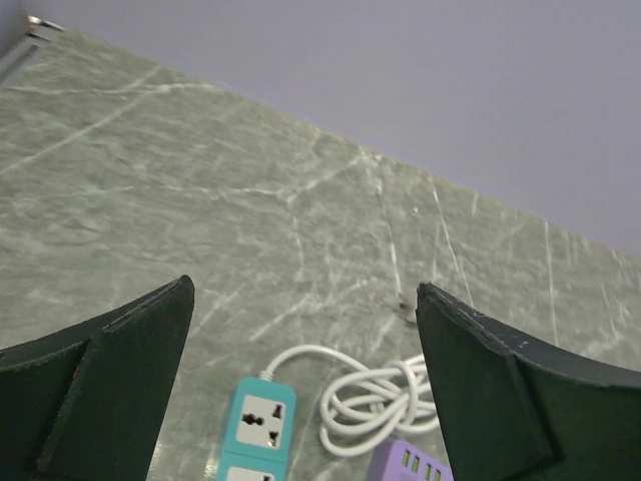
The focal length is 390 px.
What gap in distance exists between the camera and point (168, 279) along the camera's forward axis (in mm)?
360

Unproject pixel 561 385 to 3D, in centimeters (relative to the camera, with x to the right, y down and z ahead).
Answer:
(3.8, 2.2, 6.1)

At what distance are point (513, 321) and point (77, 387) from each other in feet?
1.740

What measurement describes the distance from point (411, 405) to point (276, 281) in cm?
17.3

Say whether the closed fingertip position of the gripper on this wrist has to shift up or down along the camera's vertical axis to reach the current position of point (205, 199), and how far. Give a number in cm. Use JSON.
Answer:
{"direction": "up", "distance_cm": 6.5}

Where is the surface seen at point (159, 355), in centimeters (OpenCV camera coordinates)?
(-4.9, 3.4, 11.9)

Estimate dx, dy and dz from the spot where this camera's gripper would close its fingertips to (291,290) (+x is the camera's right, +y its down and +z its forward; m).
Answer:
(-0.022, 0.031, 0.255)

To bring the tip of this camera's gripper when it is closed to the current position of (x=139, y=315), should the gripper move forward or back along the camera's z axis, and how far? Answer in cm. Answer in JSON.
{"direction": "back", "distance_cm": 4.4}

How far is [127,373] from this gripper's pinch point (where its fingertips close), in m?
0.068

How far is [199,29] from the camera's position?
0.483 meters

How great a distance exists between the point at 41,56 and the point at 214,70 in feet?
0.643

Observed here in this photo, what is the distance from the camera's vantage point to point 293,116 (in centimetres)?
56.3

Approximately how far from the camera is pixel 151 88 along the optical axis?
0.485m

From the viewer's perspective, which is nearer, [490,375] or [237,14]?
[490,375]

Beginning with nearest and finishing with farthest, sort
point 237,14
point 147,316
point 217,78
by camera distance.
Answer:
point 147,316 → point 237,14 → point 217,78

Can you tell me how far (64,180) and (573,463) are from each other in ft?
1.421

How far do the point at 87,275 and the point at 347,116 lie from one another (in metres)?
0.389

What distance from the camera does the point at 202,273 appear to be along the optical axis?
377 millimetres

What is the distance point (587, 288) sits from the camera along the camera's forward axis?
61.7 cm

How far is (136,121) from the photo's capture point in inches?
17.61

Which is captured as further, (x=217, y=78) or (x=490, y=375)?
(x=217, y=78)

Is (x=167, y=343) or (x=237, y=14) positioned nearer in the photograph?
(x=167, y=343)

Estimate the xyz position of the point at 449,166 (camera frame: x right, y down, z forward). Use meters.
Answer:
(0.204, -0.119, 0.612)

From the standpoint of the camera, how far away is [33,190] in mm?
356

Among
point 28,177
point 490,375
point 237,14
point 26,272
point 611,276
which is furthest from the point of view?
point 611,276

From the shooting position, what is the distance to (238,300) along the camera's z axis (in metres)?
0.376

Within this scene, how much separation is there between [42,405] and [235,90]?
53.4cm
